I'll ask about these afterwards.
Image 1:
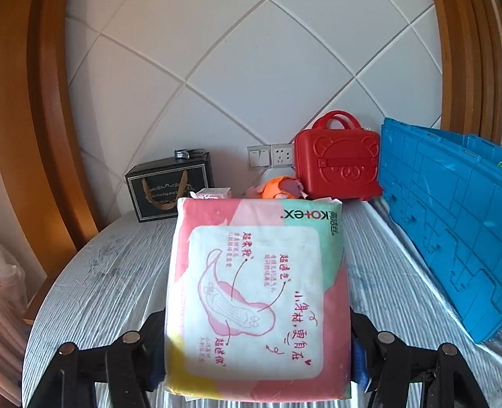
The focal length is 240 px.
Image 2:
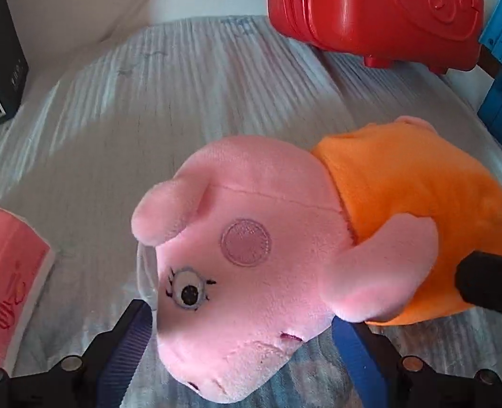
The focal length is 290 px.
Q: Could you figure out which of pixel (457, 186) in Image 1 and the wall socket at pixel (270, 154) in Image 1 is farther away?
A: The wall socket at pixel (270, 154) in Image 1.
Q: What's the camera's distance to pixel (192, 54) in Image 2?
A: About 27 cm.
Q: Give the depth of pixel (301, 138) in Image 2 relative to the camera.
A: About 22 cm.
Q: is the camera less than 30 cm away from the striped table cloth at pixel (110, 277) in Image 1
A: No.
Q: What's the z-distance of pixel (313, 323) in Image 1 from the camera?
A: About 7 cm.
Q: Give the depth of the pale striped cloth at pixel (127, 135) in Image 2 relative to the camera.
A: About 20 cm.
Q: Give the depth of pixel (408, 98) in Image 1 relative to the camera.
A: About 76 cm.
